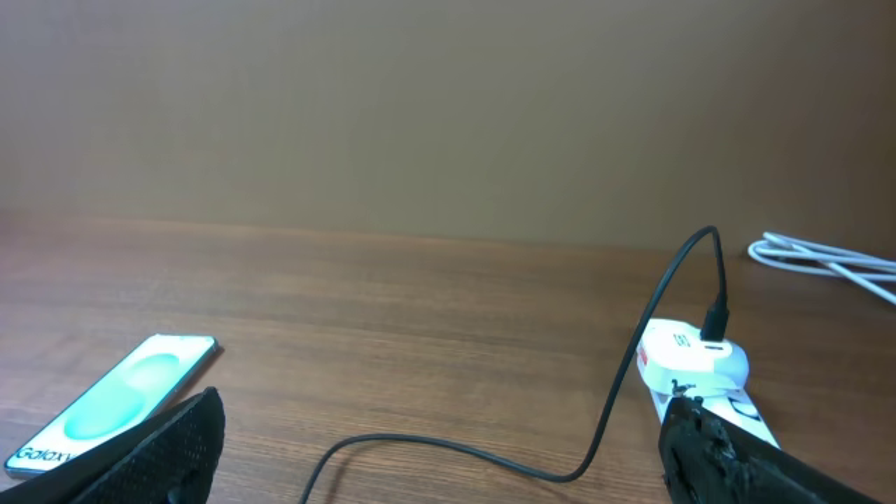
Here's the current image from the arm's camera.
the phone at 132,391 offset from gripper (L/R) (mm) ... 244 to the left
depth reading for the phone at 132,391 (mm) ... 351
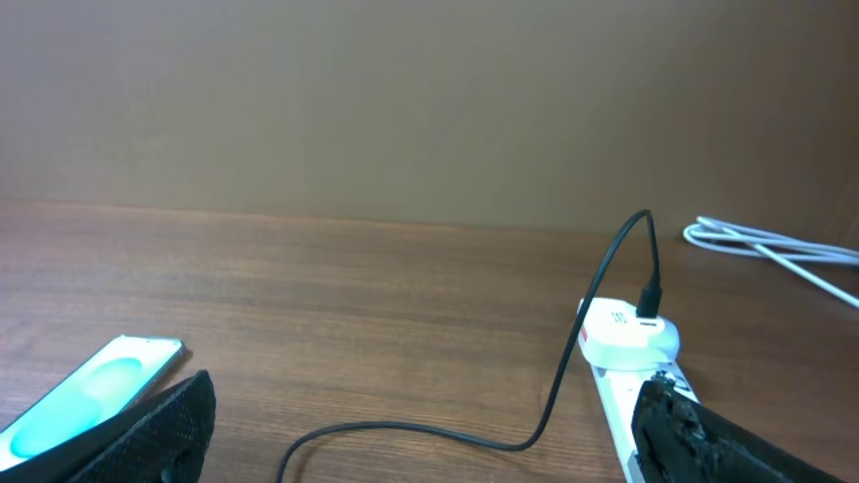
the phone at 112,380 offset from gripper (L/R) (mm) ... 245 to the left
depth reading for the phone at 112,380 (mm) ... 336
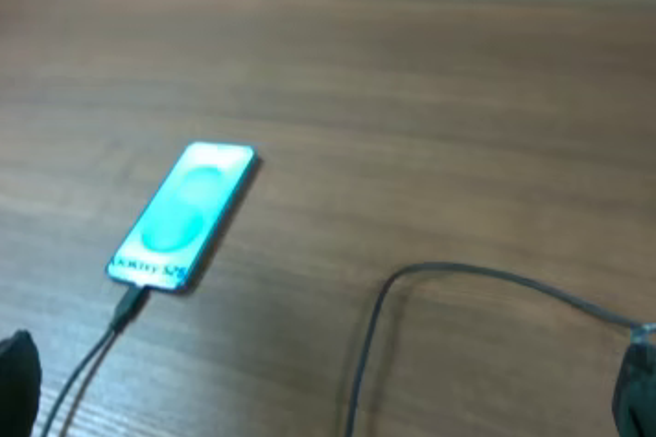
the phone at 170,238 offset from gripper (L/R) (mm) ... 123 to the left
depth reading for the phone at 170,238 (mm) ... 455
